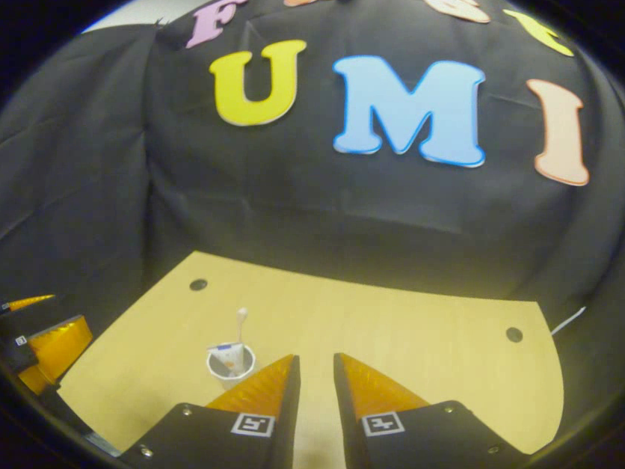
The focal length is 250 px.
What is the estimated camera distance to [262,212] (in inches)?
27.79

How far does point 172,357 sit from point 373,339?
43.9 centimetres

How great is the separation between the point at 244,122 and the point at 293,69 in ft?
0.725

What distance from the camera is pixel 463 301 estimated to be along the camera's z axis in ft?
1.734

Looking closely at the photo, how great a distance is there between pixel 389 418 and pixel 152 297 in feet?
2.305

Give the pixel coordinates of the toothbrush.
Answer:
[240,321]

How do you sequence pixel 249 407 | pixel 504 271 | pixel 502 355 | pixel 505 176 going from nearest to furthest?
1. pixel 249 407
2. pixel 502 355
3. pixel 505 176
4. pixel 504 271

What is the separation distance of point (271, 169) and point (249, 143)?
0.114 meters

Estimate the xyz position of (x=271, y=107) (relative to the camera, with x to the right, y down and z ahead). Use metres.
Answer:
(-0.110, -0.384, 0.549)

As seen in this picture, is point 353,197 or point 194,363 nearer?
point 194,363

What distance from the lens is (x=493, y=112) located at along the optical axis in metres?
0.353

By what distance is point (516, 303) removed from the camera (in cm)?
47.8

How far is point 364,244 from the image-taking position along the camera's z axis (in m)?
0.620

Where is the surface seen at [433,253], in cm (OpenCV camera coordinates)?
(30.6, 5.1, 55.1)

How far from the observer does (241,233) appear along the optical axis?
2.526 feet

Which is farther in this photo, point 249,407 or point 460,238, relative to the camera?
point 460,238

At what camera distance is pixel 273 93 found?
528 millimetres

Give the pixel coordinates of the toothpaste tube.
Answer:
(226, 355)

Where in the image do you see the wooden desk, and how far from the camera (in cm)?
(425, 345), 42.0 cm

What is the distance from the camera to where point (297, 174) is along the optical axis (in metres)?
0.617
